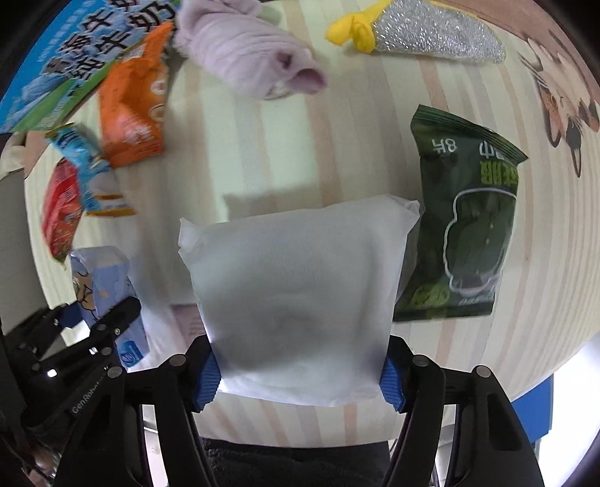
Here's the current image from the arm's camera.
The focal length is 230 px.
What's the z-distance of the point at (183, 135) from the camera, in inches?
4.8 in
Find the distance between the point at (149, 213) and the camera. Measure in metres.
0.138 m
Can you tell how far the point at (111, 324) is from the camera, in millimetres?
109 mm
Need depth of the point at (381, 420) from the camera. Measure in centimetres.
17.4 cm
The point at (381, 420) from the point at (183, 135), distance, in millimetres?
293 mm
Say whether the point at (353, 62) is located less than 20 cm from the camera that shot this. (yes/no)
Yes
